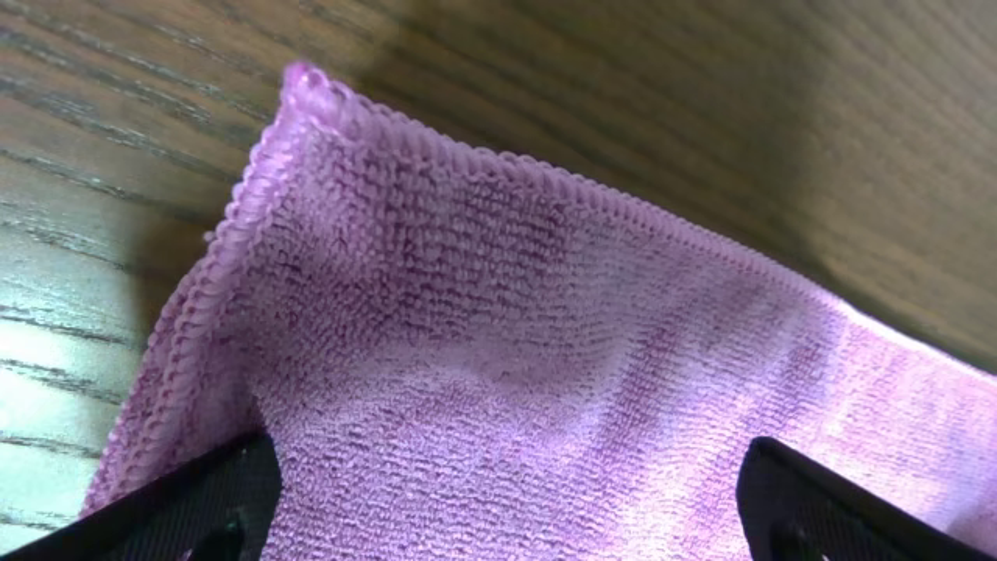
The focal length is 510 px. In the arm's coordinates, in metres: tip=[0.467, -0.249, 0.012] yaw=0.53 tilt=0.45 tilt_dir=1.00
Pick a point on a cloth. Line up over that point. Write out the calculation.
Cloth: at (510, 356)
Going straight down, the gripper lands at: (472, 425)
Error right in the image ≈ 0.007 m
Error up in the image ≈ 0.014 m
Image right, in the arm's axes = (cos(yaw), sin(yaw)) = (cos(0.53), sin(0.53)) = (0.863, 0.506)
Image up, in the arm's axes = (-sin(yaw), cos(yaw)) = (-0.506, 0.863)
Move = error right * image right + error up * image up = 0.007 * (0.863, 0.506) + 0.014 * (-0.506, 0.863) = (-0.001, 0.016) m
Goal = tip + move = (0.467, -0.249) + (-0.001, 0.016) = (0.466, -0.233) m
Length of the move = sqrt((-0.001)^2 + 0.016^2) = 0.016 m
Lined up already (within 0.02 m)? 0.016 < 0.02, so yes
